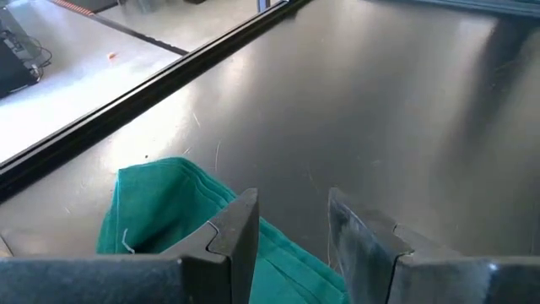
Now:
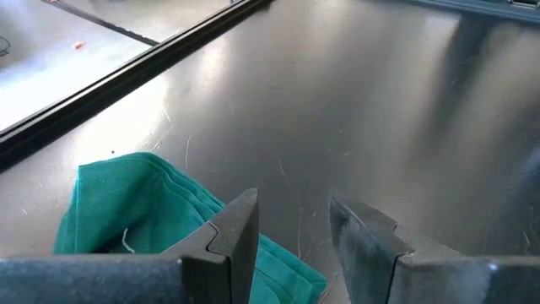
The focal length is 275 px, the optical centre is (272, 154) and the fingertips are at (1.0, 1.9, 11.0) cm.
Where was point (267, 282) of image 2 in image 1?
[298, 289]
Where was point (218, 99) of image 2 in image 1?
[245, 105]
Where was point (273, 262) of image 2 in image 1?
[303, 269]
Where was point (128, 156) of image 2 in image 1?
[162, 161]
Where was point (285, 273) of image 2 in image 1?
[315, 280]
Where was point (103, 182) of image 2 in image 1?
[140, 185]
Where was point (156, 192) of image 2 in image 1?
[188, 196]
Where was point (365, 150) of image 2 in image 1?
[394, 156]
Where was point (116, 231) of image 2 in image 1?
[152, 233]
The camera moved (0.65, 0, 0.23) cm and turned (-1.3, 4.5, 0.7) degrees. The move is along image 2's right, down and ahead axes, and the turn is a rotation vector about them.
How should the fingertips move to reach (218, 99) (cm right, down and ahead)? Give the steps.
Match in image 1: (245, 105)
Lens distortion: small
Without the rotation = (245, 105) rotated by (1.3, -4.5, -0.7) degrees = (222, 98)
Disparity in x = 222 − 218 = 4 px, too small to triangulate
Depth by eye ≈ 34.7 cm
Right of the camera = (x − centre x) × depth ÷ focal length = (218 − 272) × 34.7 ÷ 275 = -6.8 cm
Down from the camera = (y − centre y) × depth ÷ focal length = (99 − 154) × 34.7 ÷ 275 = -6.9 cm
Offset = (right, down, depth) − fingertips = (-6.8, -6.9, 34.7) − (1.0, 1.9, 11.0) = (-7.8, -8.8, 23.7) cm
If I closed now, would that point be between the fingertips? no
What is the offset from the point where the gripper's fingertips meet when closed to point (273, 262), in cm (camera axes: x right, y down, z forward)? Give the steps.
Match in image 1: (303, 269)
Lens distortion: small
Without the rotation = (303, 269) rotated by (1.3, -4.5, -0.7) degrees = (282, 261)
Disparity in x = 282 − 273 = 9 px, too small to triangulate
Depth by eye ≈ 19.5 cm
Right of the camera = (x − centre x) × depth ÷ focal length = (273 − 272) × 19.5 ÷ 275 = 0.1 cm
Down from the camera = (y − centre y) × depth ÷ focal length = (262 − 154) × 19.5 ÷ 275 = 7.7 cm
Offset = (right, down, depth) − fingertips = (0.1, 7.7, 19.5) − (1.0, 1.9, 11.0) = (-0.9, 5.8, 8.5) cm
If I closed now, would that point be between the fingertips? no
